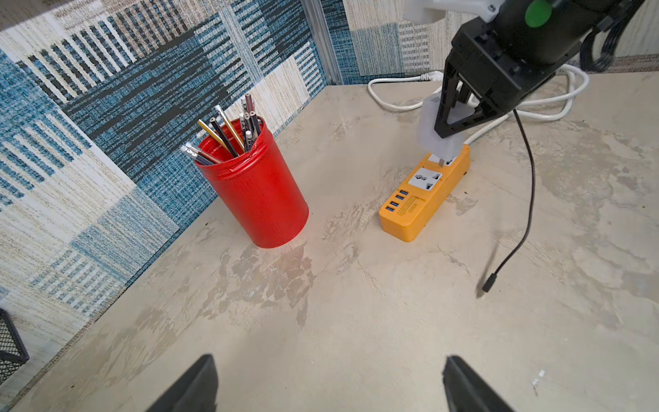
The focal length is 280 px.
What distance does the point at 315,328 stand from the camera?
0.32 metres

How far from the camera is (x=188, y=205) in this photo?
1.885 feet

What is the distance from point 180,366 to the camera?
1.124 ft

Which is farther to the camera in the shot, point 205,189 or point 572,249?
point 205,189

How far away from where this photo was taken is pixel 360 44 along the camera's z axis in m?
0.74

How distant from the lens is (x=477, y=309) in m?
0.27

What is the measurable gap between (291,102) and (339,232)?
0.45 meters

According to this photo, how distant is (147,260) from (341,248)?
392 mm

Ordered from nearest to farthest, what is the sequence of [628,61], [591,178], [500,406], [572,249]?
[500,406] < [572,249] < [591,178] < [628,61]

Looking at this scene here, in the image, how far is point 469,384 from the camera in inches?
3.04

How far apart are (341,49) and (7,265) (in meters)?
0.78

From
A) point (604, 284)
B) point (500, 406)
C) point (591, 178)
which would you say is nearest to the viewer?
point (500, 406)

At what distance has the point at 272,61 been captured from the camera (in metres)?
0.68

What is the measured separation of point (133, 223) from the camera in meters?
0.51

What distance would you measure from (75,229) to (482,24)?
59.0 cm

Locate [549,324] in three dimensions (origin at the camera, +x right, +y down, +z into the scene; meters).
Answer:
(0.198, 0.100, 0.246)

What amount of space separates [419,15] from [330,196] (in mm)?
267

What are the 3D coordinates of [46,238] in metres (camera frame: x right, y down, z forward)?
(-0.422, 0.046, 0.421)

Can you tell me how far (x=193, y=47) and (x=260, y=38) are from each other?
16.3 centimetres

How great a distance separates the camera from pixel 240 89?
0.62 meters

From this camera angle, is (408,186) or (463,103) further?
(408,186)

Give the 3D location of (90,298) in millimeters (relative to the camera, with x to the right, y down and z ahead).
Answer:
(-401, 146, 471)
